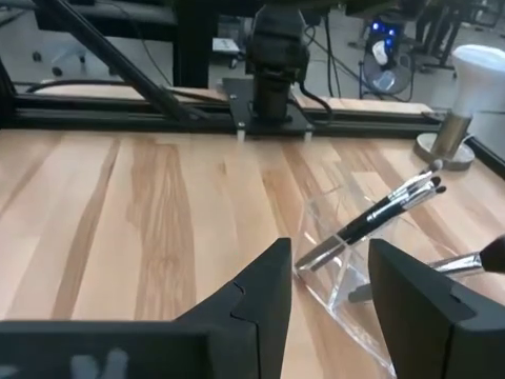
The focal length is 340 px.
State whether the cup at column 344, row 267 appears left or right of the gripper. right
how far forward must the claw go to be level with the cup at column 344, row 267 about 17.2 centimeters
